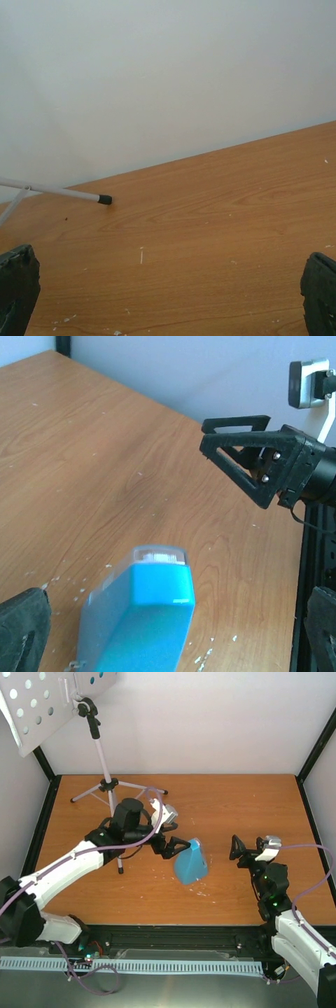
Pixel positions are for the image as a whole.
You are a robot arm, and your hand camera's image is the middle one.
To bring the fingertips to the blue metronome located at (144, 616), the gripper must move 1.9 cm to the left, 5.3 cm down and 4.4 cm forward.
